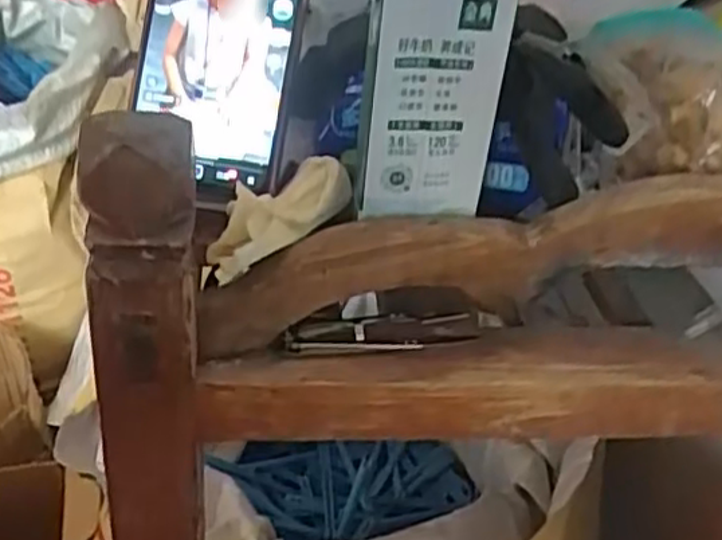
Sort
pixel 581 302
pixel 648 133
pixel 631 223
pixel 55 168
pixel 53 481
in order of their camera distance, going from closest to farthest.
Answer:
pixel 631 223 < pixel 648 133 < pixel 581 302 < pixel 53 481 < pixel 55 168

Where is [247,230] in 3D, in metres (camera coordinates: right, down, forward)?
(-0.049, -0.017, 0.360)

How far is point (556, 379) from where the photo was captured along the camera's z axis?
413mm

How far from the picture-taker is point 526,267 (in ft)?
1.268

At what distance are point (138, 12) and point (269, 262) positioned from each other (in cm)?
81.5

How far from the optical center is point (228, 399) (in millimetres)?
385

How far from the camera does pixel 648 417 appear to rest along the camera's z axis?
42.4cm

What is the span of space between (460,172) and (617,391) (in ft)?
0.453

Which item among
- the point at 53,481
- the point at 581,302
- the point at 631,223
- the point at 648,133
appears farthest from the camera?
the point at 53,481

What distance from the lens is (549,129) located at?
0.411 metres

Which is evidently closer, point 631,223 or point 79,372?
point 631,223

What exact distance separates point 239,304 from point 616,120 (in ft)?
0.637

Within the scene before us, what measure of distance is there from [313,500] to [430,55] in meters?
0.504

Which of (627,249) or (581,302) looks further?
(581,302)

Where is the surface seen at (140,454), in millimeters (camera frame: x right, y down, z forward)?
(-106, 88, 396)

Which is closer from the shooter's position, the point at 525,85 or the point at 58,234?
the point at 525,85

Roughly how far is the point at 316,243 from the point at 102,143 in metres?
0.105

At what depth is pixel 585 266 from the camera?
38.7 centimetres

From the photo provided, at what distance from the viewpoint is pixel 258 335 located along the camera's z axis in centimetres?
38.5

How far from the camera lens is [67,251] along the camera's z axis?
1.070 meters

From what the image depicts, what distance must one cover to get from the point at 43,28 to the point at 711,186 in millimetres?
1251

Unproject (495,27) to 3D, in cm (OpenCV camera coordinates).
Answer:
(5.3, -9.6, 32.9)

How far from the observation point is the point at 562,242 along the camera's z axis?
0.379 m
